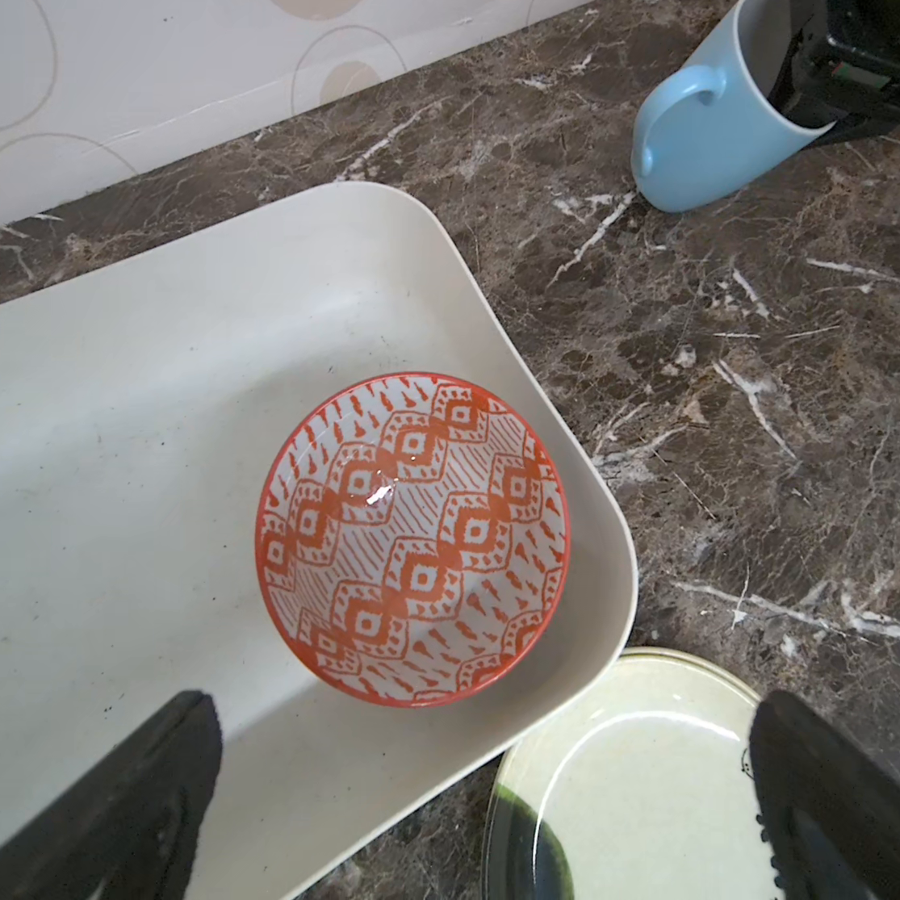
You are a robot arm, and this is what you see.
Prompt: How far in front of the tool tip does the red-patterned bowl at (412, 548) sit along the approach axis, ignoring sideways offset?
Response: around 13.6 centimetres

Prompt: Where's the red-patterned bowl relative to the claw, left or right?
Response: left

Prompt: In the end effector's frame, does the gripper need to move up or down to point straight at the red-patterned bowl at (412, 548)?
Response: down

